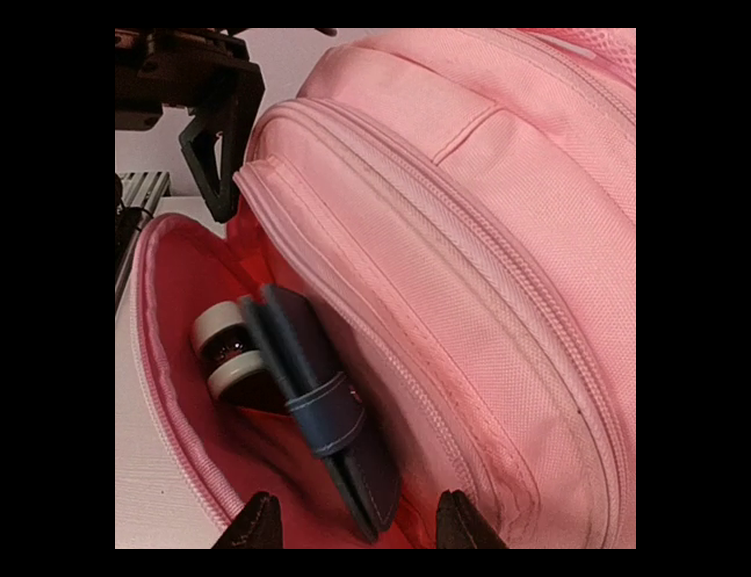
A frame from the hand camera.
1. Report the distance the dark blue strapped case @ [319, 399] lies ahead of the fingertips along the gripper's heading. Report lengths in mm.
About 48 millimetres.
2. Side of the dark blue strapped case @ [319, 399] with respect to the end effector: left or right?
Left.
